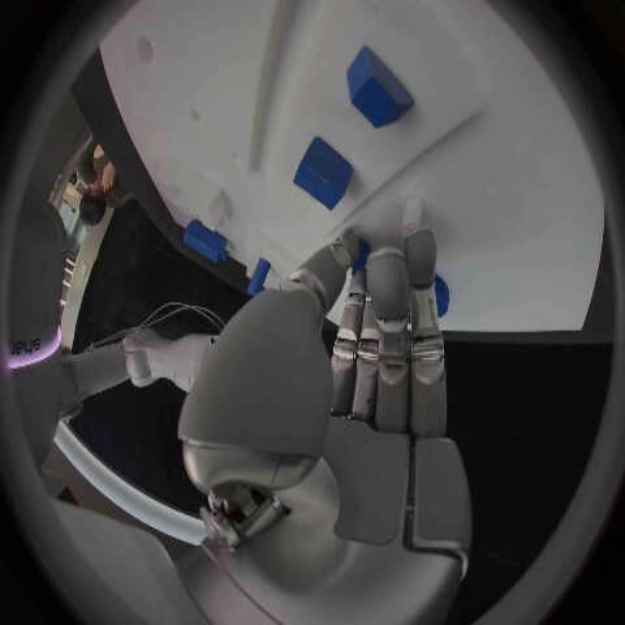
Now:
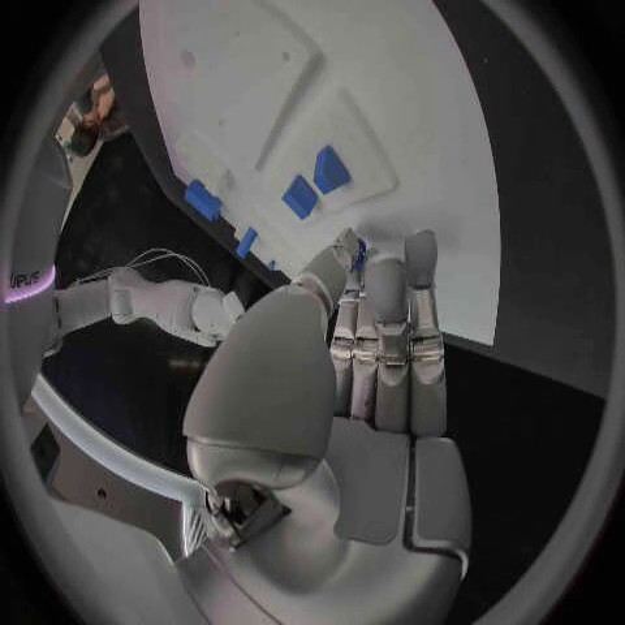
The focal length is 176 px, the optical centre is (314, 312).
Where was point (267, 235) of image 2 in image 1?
[282, 261]
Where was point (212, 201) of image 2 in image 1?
[213, 238]
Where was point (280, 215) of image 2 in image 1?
[295, 228]
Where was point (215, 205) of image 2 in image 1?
[217, 242]
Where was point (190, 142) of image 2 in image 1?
[174, 170]
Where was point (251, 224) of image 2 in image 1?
[262, 254]
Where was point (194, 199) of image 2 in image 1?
[194, 241]
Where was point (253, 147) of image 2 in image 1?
[241, 131]
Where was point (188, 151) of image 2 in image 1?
[174, 183]
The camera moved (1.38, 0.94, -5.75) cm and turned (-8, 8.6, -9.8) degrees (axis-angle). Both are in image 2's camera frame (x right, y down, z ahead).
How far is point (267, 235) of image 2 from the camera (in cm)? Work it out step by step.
Match in image 1: (282, 261)
Lens distortion: too large to triangulate
Estimated depth ≈ 24.1 cm
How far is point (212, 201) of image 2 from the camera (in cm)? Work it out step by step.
Match in image 1: (213, 238)
Lens distortion: too large to triangulate
Estimated depth ≈ 23.6 cm
